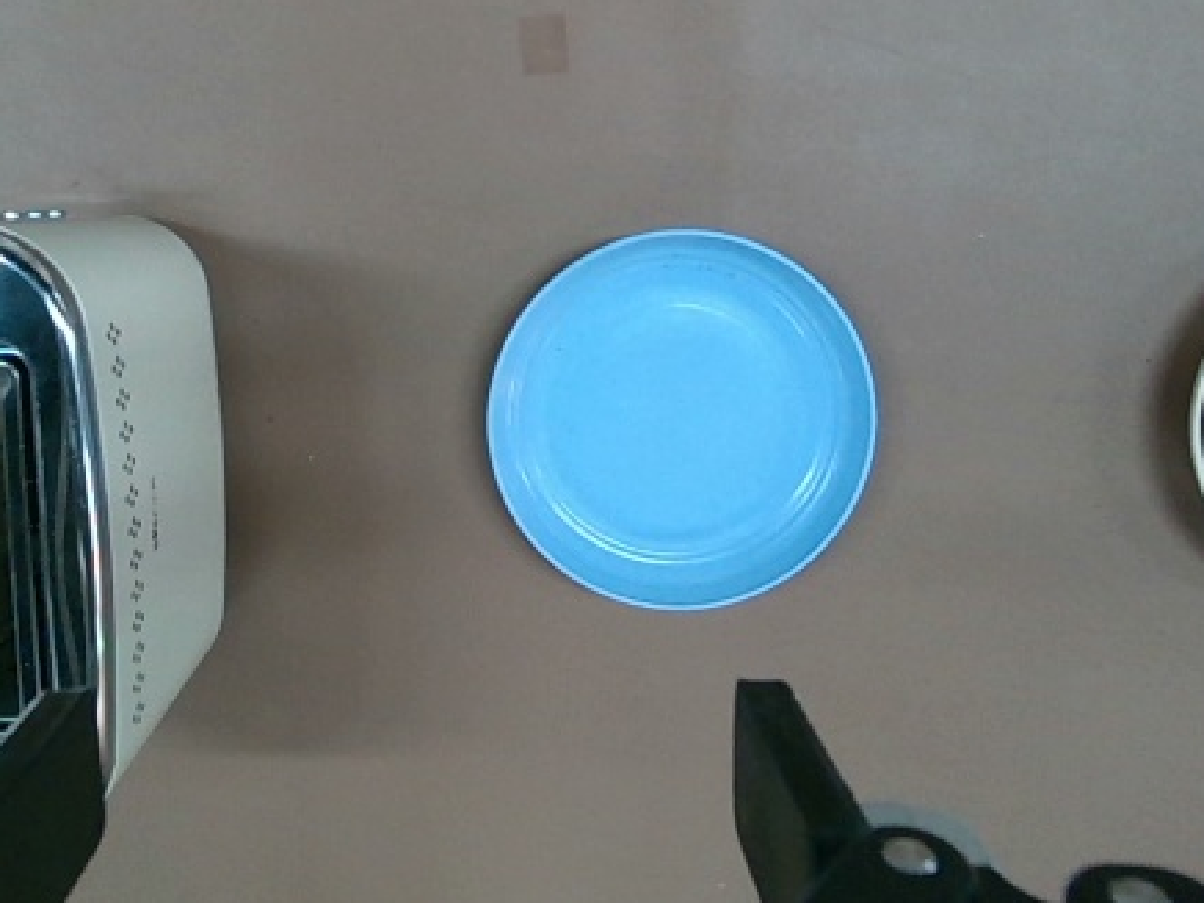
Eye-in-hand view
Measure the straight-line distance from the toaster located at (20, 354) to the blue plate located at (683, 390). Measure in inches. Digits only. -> 12.8
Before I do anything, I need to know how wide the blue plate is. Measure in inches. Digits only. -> 7.8
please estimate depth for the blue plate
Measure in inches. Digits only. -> 22.1
